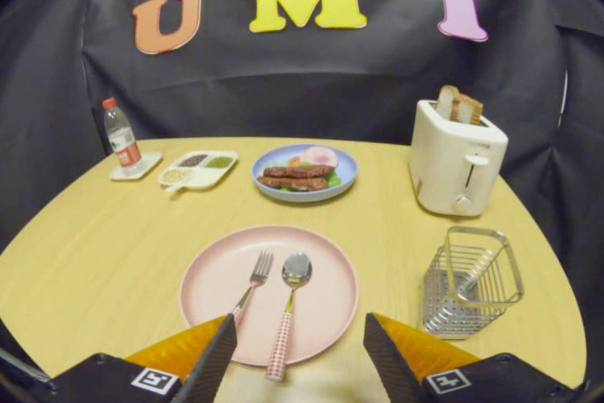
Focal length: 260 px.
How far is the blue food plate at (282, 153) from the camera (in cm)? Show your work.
Real size ~ 20.1 cm
Edges: (252, 176), (357, 169)
Size in the image = sqrt((357 - 252)**2 + (176 - 169)**2) = 105 px
Distance = focal length * real size / size in the image = 260 * 20.1 / 105 = 49.8 cm
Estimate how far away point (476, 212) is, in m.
0.374
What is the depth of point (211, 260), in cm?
30.6
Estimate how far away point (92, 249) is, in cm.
31.5
